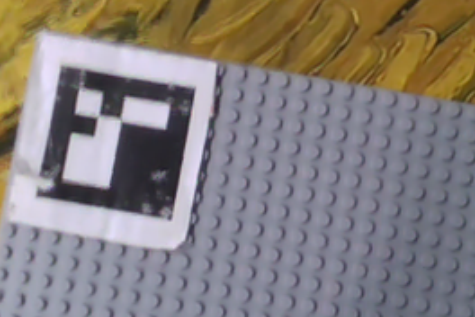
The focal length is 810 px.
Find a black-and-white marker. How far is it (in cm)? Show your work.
Location: (119, 99)
Endpoints: (94, 236), (128, 48)
Apparent size = sqrt((128 - 94)^2 + (236 - 48)^2) = 191 px
Real size ≈ 6.9 cm
Depth = focal length * real size / apparent size = 810 * 6.9 / 191 = 29.3 cm
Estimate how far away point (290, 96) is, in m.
0.297
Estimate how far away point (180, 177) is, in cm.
29.5
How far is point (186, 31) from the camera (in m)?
0.301
